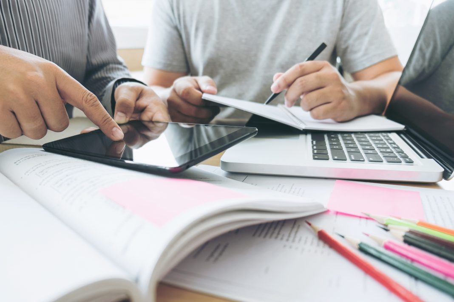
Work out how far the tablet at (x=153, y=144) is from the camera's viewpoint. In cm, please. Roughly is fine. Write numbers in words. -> Forty-two centimetres.
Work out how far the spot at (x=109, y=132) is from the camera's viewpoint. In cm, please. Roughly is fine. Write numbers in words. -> Forty-three centimetres.
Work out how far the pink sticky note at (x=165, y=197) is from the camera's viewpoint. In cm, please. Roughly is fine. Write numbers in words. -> Thirty centimetres.
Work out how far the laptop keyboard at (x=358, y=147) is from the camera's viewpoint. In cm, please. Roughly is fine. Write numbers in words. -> Forty-seven centimetres.
